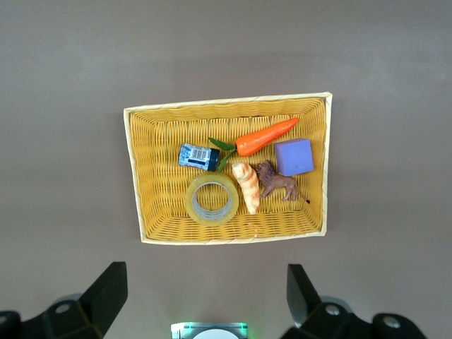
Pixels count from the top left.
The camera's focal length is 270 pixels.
so where's the toy carrot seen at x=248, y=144 relative to the camera? x, y, z please, in centimetres, axes x right, y down, z forward.
Answer:
(4.2, -5.3, 54.8)
pos of the green leaf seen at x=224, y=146 relative to cam, x right, y down, z forward, in centimetres
Answer:
(-0.6, -4.9, 56.0)
With axes x right, y down, z forward, give the vector in centimetres that goes from the camera to the small blue-labelled bottle.
Answer:
(-4.5, -2.4, 54.2)
x, y, z in centimetres of the tape relative to the camera (x right, y down, z forward)?
Answer:
(-4.7, 9.7, 57.4)
